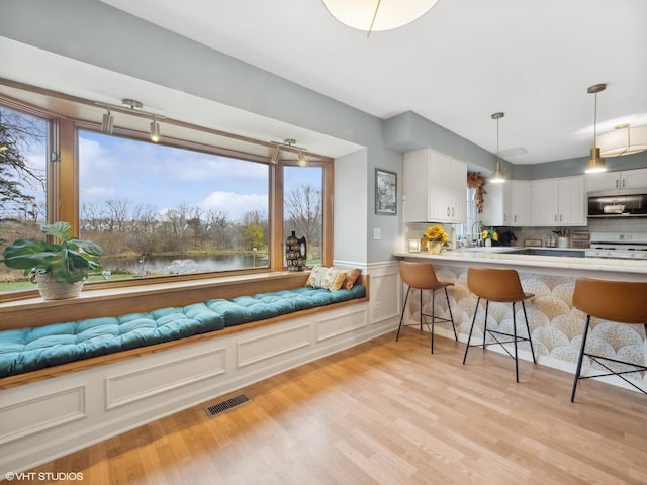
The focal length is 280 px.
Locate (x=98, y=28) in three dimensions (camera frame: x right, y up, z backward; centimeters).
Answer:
(-136, 129, -168)

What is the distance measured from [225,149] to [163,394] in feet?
7.87

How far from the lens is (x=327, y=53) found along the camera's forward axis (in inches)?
84.9

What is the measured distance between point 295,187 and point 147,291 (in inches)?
78.9

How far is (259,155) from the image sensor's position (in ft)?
10.9

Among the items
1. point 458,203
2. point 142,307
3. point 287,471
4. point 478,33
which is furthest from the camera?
point 458,203

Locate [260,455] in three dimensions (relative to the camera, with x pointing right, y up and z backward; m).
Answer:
(-0.36, -1.22, -1.60)

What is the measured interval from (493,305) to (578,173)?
4.07 metres

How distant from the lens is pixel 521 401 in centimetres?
208

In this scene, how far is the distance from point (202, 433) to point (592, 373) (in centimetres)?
315

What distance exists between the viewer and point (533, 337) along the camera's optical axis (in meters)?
2.68

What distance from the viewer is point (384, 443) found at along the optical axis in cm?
168

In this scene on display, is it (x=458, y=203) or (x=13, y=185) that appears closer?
(x=13, y=185)

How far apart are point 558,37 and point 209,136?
292 cm

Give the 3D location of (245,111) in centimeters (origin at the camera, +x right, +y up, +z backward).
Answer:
(-64, 107, -227)

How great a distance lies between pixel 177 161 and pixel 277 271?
1615 mm

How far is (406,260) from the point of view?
369 cm

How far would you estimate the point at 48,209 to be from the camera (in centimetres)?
215

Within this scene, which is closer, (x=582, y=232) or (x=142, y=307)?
(x=142, y=307)

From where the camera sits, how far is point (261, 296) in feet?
9.57

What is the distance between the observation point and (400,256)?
3.59m

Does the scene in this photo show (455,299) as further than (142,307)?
Yes

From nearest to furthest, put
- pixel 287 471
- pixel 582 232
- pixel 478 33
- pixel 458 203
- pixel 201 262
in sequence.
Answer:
1. pixel 287 471
2. pixel 478 33
3. pixel 201 262
4. pixel 458 203
5. pixel 582 232
